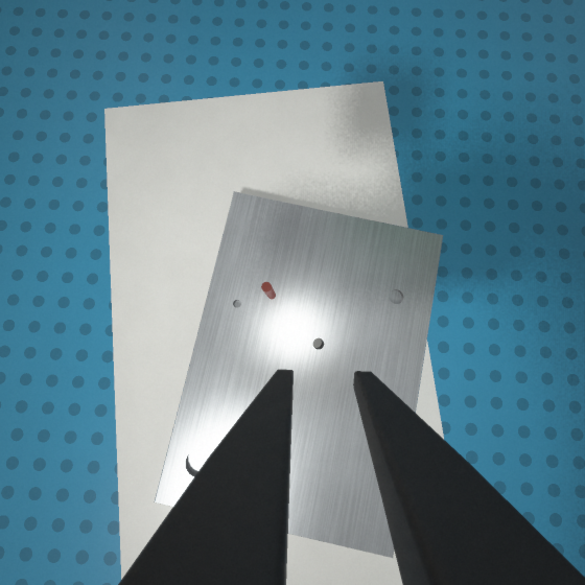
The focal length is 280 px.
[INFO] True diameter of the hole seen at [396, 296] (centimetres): 1.0 centimetres
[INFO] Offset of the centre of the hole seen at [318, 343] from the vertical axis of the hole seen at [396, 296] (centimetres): 6.1 centimetres
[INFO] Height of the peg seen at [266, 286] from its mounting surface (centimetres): 4.0 centimetres
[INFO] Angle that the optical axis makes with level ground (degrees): 83°
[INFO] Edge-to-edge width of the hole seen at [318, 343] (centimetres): 0.7 centimetres
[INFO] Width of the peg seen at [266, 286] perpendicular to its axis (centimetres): 0.5 centimetres
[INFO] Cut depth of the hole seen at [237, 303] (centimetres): 0.5 centimetres
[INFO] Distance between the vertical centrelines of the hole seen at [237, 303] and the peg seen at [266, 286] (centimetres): 2.4 centimetres
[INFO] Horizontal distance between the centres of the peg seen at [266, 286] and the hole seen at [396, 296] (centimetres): 8.3 centimetres
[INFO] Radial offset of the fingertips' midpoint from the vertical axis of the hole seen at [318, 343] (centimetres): 1.0 centimetres
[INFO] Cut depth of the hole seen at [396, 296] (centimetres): 0.3 centimetres
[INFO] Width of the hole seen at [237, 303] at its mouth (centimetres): 0.5 centimetres
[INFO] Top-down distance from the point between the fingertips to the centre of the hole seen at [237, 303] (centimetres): 5.9 centimetres
